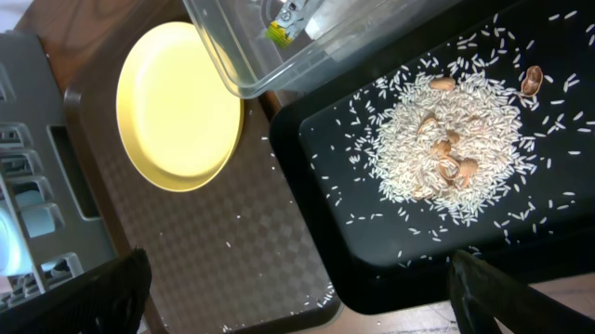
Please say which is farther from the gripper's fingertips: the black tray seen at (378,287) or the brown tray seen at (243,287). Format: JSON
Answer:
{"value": "brown tray"}
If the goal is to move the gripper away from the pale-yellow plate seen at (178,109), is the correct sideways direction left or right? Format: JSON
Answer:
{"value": "right"}
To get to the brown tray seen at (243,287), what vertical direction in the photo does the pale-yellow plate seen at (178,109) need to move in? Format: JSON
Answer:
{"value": "down"}
